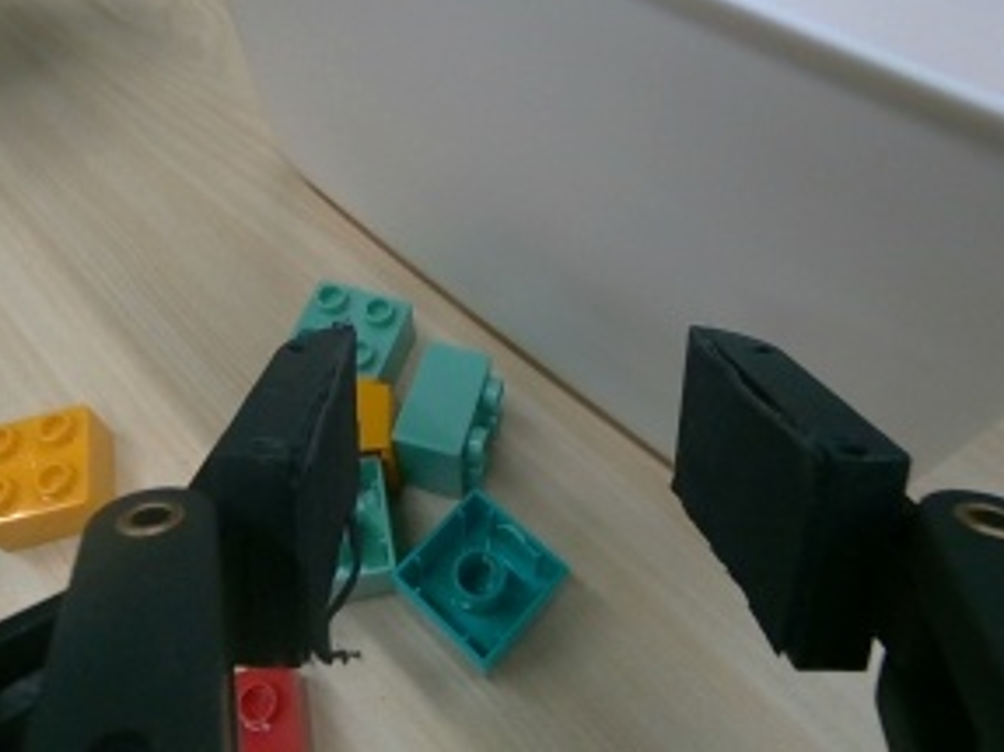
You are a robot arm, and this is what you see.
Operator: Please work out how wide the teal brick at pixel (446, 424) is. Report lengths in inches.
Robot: ~1.1 in
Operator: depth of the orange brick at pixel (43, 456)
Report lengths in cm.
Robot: ~21.1 cm
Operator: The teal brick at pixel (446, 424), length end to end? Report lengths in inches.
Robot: ~1.5 in
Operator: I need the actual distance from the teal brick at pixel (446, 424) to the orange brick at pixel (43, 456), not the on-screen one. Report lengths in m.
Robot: ~0.114 m
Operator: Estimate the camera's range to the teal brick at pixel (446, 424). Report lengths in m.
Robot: ~0.199 m
